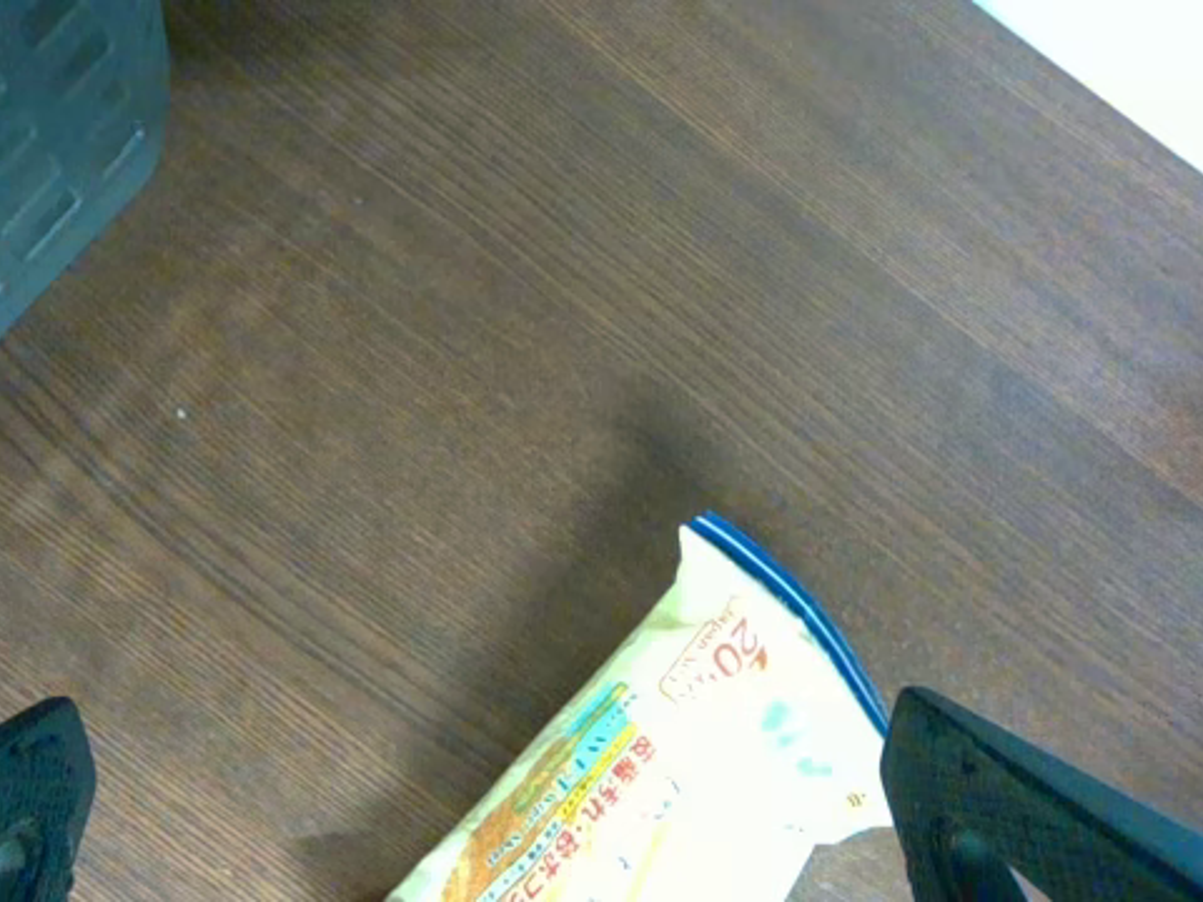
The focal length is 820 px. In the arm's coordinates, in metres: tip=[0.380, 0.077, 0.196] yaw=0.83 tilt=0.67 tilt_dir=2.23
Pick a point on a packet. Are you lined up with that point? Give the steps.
Packet: at (672, 798)
Going straight down, the gripper lands at: (410, 658)
Gap right in the image ≈ 0.084 m
Gap up in the image ≈ -0.042 m
Image right, in the arm's axes = (cos(yaw), sin(yaw)) = (cos(0.83), sin(0.83)) = (0.675, 0.738)
Image up, in the arm's axes = (-sin(yaw), cos(yaw)) = (-0.738, 0.675)
Move = gap right × image right + gap up × image up = 0.084 × (0.675, 0.738) + (-0.042) × (-0.738, 0.675) = (0.088, 0.034) m
Goal = tip + move = (0.380, 0.077) + (0.088, 0.034) = (0.468, 0.111) m
Distance to move = √(0.088² + 0.034²) = 0.094 m
Lined up (within 0.02 m)? 0.094 ≥ 0.02, so no
